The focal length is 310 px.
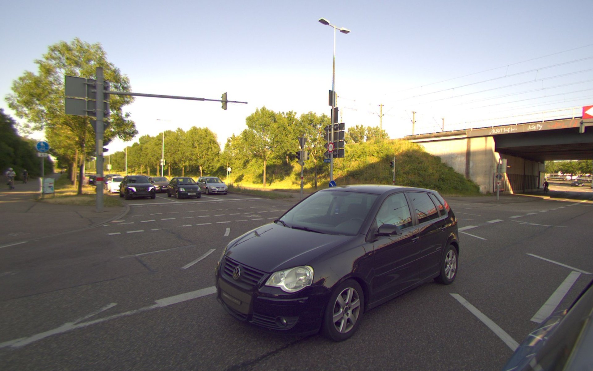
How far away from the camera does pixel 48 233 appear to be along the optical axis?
8553 mm

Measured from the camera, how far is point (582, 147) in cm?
3489

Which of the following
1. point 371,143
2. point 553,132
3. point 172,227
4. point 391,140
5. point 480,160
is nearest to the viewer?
point 172,227

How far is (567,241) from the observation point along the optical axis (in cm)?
792

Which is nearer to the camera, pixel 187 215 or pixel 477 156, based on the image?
pixel 187 215

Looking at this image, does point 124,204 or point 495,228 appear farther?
point 124,204

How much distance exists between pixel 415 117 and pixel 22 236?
6510 cm

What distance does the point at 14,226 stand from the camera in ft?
30.8

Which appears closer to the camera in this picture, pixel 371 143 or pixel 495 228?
pixel 495 228

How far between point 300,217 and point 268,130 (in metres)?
35.4

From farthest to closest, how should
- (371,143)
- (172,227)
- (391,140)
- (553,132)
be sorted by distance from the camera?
(371,143), (391,140), (553,132), (172,227)

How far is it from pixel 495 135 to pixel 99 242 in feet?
120

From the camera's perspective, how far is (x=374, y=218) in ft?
14.3

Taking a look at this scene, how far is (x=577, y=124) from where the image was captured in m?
26.7

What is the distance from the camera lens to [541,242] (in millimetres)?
7618

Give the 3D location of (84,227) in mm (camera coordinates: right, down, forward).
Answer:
(-6746, 1404, 9951)

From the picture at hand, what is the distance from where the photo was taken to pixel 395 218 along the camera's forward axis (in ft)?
13.6

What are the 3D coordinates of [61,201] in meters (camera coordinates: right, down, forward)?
(-12.38, 1.01, 16.44)

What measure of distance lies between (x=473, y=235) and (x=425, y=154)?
31.0 metres

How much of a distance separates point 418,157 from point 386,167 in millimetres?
4214

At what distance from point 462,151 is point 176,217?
33.7 meters

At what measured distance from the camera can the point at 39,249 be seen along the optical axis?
21.8 ft

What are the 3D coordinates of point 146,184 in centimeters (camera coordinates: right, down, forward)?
(-1006, 15, 2118)
